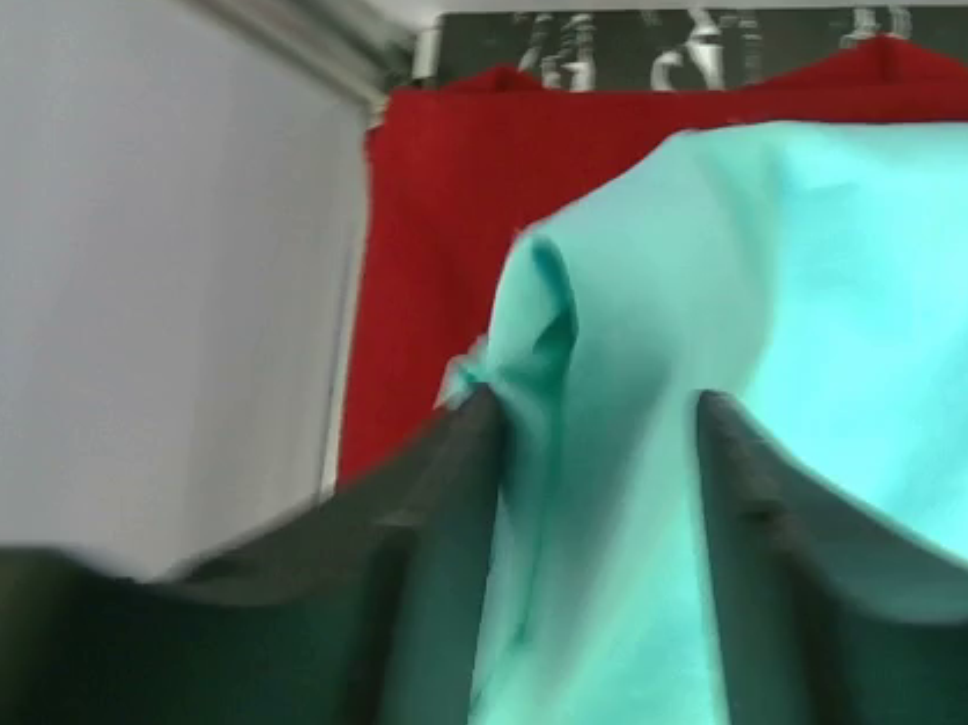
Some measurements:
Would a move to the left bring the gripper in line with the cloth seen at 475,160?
Yes
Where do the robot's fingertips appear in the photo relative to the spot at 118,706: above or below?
Above.
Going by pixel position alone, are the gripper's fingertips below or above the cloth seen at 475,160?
Below.
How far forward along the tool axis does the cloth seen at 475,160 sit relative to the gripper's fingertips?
About 0.172 m.
